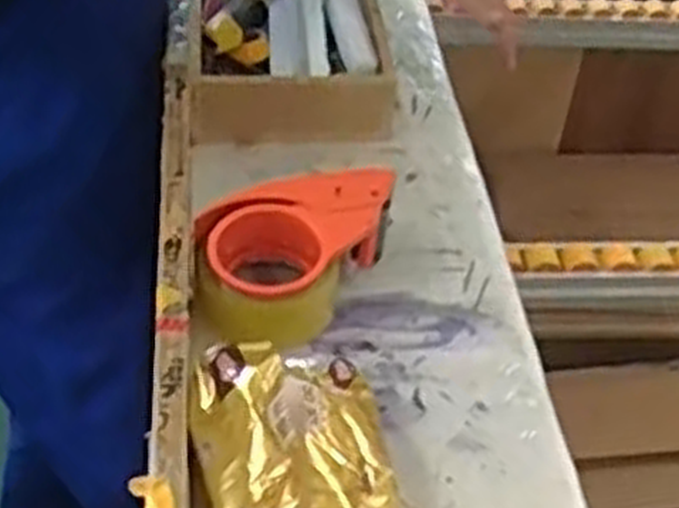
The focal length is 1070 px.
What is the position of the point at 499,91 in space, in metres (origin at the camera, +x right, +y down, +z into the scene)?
(0.225, -0.230, 1.538)

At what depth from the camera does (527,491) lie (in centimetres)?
63.0

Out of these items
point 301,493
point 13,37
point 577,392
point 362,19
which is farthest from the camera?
point 577,392

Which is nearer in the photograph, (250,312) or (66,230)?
(250,312)

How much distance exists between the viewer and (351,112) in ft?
2.84

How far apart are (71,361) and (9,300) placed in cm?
7.7

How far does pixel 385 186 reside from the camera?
74.0 cm

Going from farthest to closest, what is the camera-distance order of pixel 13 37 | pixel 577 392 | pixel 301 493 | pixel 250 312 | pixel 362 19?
pixel 577 392, pixel 362 19, pixel 13 37, pixel 250 312, pixel 301 493

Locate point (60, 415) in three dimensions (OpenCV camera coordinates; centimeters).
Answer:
(-25.8, 14.9, 97.7)

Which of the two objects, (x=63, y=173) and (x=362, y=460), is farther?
(x=63, y=173)

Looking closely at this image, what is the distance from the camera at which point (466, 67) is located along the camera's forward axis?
4.984 feet

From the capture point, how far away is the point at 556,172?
161.1 cm

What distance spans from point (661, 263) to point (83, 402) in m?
0.50

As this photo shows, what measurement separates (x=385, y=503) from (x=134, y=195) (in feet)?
1.24

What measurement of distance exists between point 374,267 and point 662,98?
0.88 m

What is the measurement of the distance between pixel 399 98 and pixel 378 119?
4.0cm

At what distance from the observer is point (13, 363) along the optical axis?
97.1 centimetres

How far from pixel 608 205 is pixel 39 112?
99.7cm

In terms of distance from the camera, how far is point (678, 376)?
1.36m

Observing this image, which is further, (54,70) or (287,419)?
(54,70)

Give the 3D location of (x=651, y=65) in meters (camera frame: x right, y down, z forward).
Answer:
(0.421, -0.254, 1.483)

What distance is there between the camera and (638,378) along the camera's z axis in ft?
4.42

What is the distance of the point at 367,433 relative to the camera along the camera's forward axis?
612 millimetres
